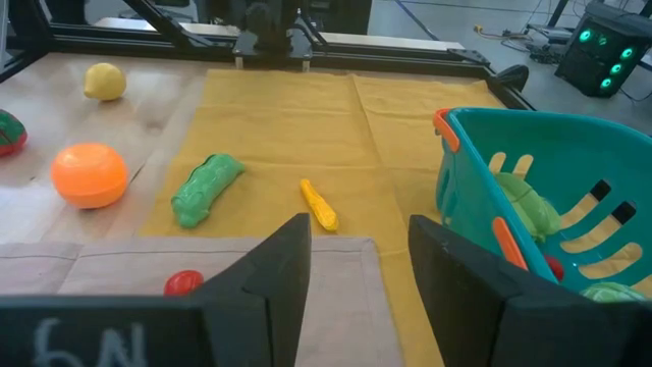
Query: Which way is the teal basket at <585, 149>, left or right of the gripper jaws?
A: right
B: left
Result: A
Query: How far ahead of your fingertips is the teal basket at <585, 149>, counting only the way the gripper faces?
A: 47.2 cm
B: 11.6 cm
C: 18.5 cm
D: 29.6 cm
Result: C
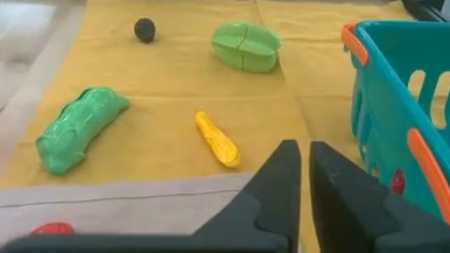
Query: Which way is the small black ball at <145, 29>, left or right of the gripper jaws?
A: right
B: left
Result: B
Query: How far ahead of your fingertips is the small black ball at <145, 29>, counting only the way the gripper faces?
A: 31.8 cm
B: 55.5 cm
C: 96.8 cm
Result: A
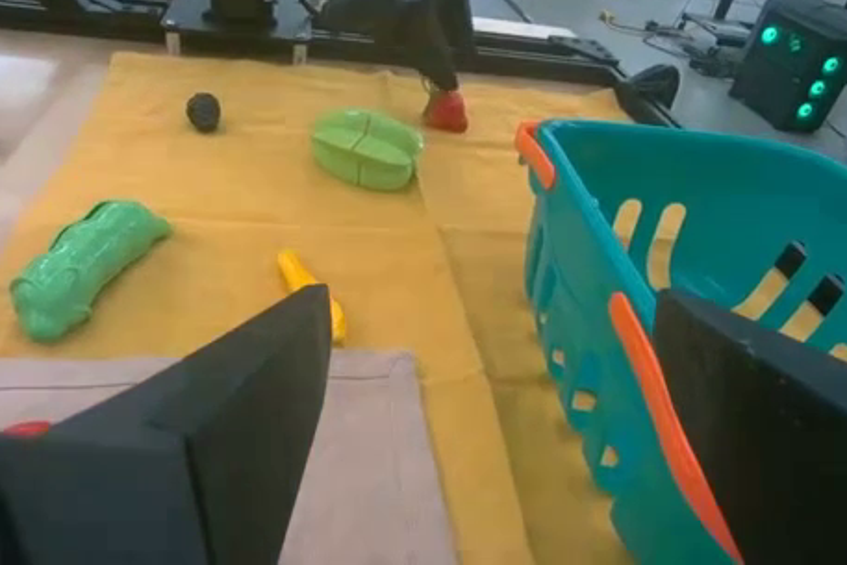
Query: Which way is the bumpy green vegetable at <102, 241>, left or right of the gripper jaws?
A: right
B: left
Result: B
Query: How far ahead of your fingertips is the basket at <720, 215>, counting only the way the gripper faces?
A: 21.6 cm
B: 30.6 cm
C: 10.8 cm
D: 15.3 cm
Result: A
